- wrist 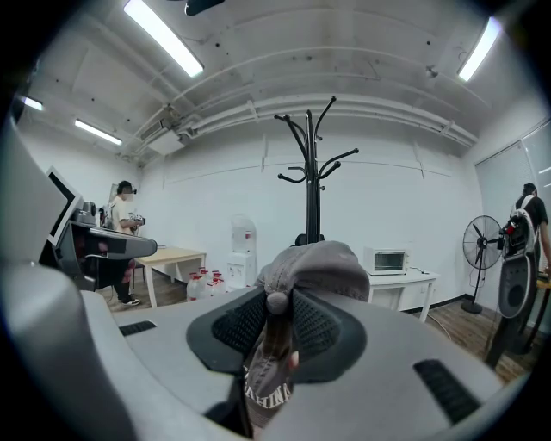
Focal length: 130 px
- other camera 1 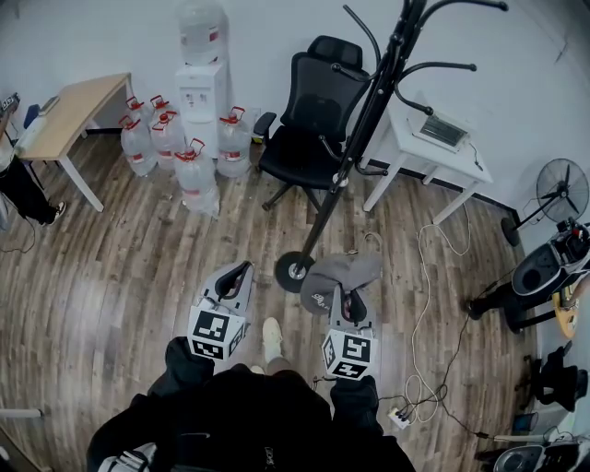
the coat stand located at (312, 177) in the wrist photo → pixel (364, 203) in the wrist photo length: 1.47 meters.
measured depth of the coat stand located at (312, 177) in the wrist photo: 0.50 meters.
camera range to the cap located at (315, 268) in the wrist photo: 0.10 meters.
